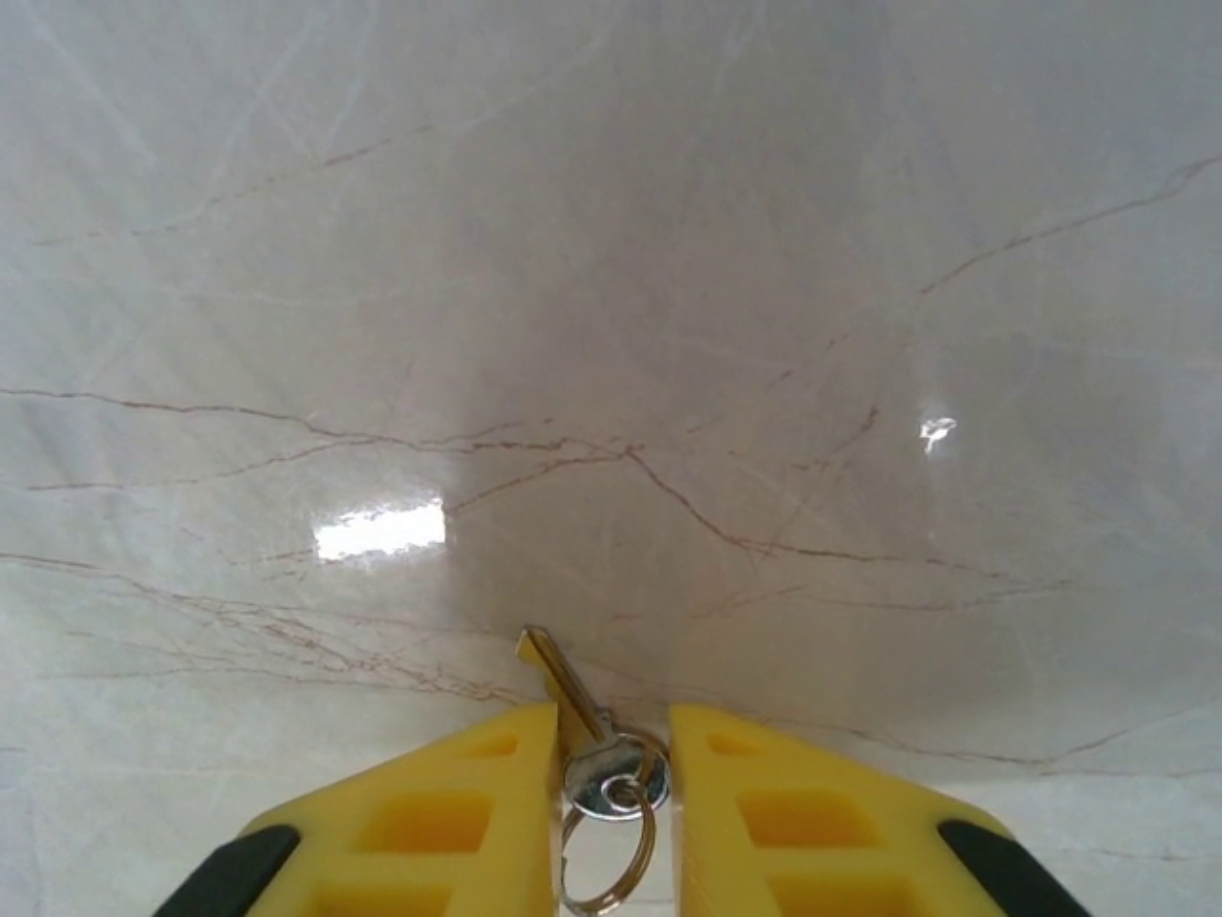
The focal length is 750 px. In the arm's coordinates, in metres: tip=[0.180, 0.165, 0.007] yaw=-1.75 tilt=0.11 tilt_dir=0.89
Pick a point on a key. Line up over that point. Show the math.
Key: at (566, 688)
Where the gripper would land: (614, 744)
Error right in the picture ≈ -0.006 m
Error up in the picture ≈ 0.008 m
Picture right, in the arm's axes = (cos(yaw), sin(yaw)) = (cos(-1.75), sin(-1.75)) = (-0.178, -0.984)
Picture up, in the arm's axes = (-sin(yaw), cos(yaw)) = (0.984, -0.178)
Move = error right * picture right + error up * picture up = -0.006 * (-0.178, -0.984) + 0.008 * (0.984, -0.178) = (0.009, 0.004) m
New position = tip + move = (0.180, 0.165) + (0.009, 0.004) = (0.189, 0.169) m
Distance to move = sqrt(0.009^2 + 0.004^2) = 0.010 m
Lined up before moving (within 0.02 m)? 0.010 < 0.02, so yes
